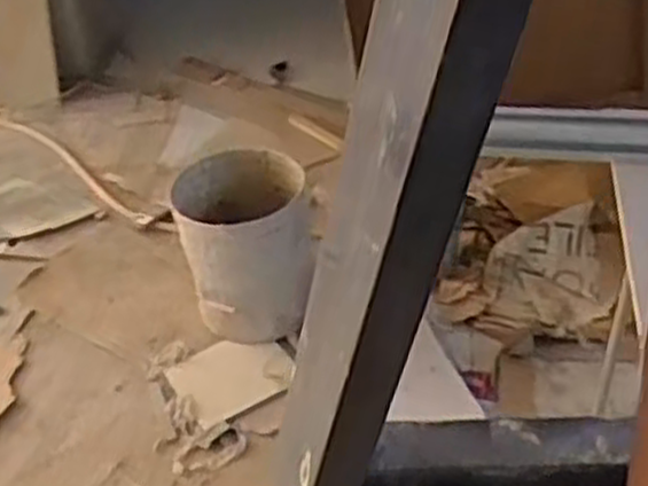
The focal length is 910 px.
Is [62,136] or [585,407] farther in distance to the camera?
[62,136]

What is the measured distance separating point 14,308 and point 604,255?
136.2 centimetres

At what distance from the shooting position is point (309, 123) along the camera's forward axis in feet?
8.426

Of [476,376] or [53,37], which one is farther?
[53,37]

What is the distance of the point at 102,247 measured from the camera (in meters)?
2.186

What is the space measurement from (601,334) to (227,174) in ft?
2.902

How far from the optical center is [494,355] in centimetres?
195.6

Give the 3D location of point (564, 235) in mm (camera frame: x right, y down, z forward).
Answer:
(556, -17, 2125)

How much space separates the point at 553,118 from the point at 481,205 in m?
0.919

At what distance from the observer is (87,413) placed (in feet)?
6.133

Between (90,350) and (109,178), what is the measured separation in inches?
23.63

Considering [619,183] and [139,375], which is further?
[139,375]

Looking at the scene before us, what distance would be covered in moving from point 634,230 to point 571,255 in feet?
2.902

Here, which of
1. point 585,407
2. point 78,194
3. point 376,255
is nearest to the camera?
point 376,255

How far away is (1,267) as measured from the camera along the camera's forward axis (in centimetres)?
225.7

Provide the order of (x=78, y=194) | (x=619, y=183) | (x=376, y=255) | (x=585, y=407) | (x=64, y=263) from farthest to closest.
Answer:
(x=78, y=194)
(x=64, y=263)
(x=585, y=407)
(x=619, y=183)
(x=376, y=255)

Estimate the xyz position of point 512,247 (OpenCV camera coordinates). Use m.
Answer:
(0.437, 0.009, 2.136)

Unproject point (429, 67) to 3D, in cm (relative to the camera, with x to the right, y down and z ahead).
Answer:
(2.7, -4.5, 23.5)

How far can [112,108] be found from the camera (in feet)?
8.603

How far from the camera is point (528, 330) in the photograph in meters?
1.992

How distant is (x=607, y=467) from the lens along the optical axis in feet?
1.498

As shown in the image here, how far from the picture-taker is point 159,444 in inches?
70.46

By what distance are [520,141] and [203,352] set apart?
95.6 cm
